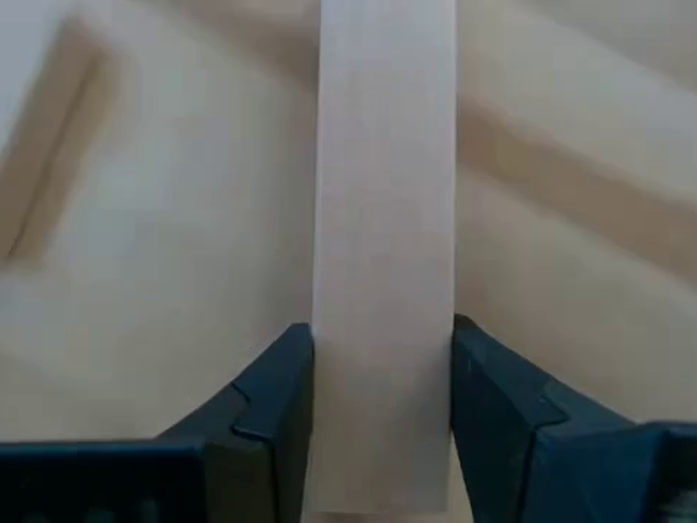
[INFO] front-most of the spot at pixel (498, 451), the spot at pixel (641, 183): spot at pixel (498, 451)
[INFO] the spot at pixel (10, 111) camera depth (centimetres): 10
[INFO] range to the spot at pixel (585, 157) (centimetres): 11
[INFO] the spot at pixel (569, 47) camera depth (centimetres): 11
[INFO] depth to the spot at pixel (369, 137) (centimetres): 10
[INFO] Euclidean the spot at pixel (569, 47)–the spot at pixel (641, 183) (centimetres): 4
